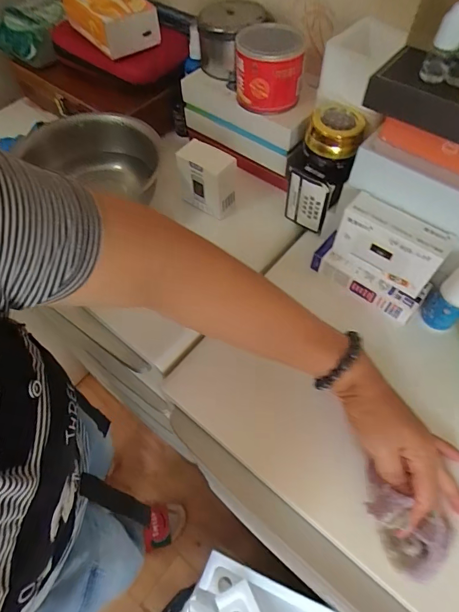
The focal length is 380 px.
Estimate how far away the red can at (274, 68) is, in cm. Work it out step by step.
Edge pixels: (270, 23), (270, 114)
Actual size ≈ 11.5 cm
Apparent size = 114 − 23 = 91 px
Distance = focal length × actual size ÷ apparent size = 380 × 11.5 ÷ 91 = 48.0 cm
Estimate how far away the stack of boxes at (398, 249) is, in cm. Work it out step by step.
Edge pixels: (336, 229), (430, 285)
Actual size ≈ 12.4 cm
Apparent size = √((430 − 336)² + (285 − 229)²) = 109 px
Distance = focal length × actual size ÷ apparent size = 380 × 12.4 ÷ 109 = 43.2 cm
